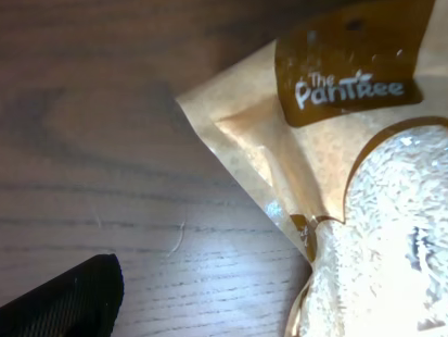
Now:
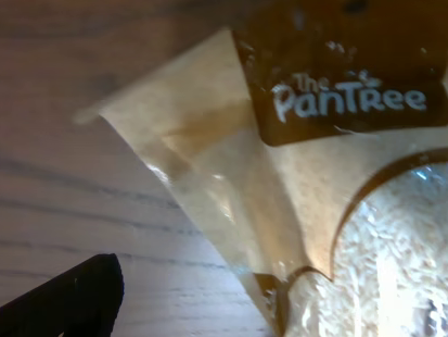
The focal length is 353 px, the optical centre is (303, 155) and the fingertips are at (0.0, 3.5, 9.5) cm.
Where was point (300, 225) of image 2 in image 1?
[318, 184]
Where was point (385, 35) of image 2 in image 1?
[373, 44]
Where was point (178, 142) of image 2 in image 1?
[227, 126]
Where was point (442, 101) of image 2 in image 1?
[413, 88]
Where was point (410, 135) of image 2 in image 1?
[394, 111]
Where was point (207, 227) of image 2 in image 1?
[250, 188]
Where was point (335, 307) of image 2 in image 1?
[348, 242]
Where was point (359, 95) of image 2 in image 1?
[356, 87]
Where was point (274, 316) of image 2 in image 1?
[307, 245]
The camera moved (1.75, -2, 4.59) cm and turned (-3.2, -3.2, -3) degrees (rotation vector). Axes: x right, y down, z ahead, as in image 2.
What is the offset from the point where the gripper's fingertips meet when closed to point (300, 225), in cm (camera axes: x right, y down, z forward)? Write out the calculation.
In image 1: (318, 184)
Lens distortion: small
With the camera's turn undone = (318, 184) rotated by (3.2, 3.2, 3) degrees = (337, 166)
Disparity in y = 166 - 225 = -59 px
Pixels from centre = 166 - 155 = 11 px
Depth = (focal length * move down - pixels from centre * move ahead) / disparity = (353 * (-2) - 11 * 4.59) / (-59) = (-706 - 50.49) / (-59) = -756.49 / (-59) = 12.8 cm
Right of the camera = (x - centre x) * depth / focal length = (300 - 303) * 12.8 / 353 = -0.1 cm
Down from the camera = (y - centre y) * depth / focal length = (225 - 155) * 12.8 / 353 = 2.5 cm
From the fingertips = (right, down, depth) - fingertips = (-0.1, 2.5, 12.8) - (0.0, 3.5, 9.5) = (-0.1, -1.0, 3.3) cm
Between the fingers? no
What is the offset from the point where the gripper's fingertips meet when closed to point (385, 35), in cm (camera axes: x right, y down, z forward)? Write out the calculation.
In image 1: (373, 44)
Lens distortion: small, but the shift is too small to rely on once the turn is undone
Depth ≈ 10.8 cm
Right of the camera = (x - centre x) * depth / focal length = (385 - 303) * 10.8 / 353 = 2.5 cm
Down from the camera = (y - centre y) * depth / focal length = (35 - 155) * 10.8 / 353 = -3.7 cm
From the fingertips = (right, down, depth) - fingertips = (2.5, -3.7, 10.8) - (0.0, 3.5, 9.5) = (2.5, -7.2, 1.3) cm
Between the fingers? no
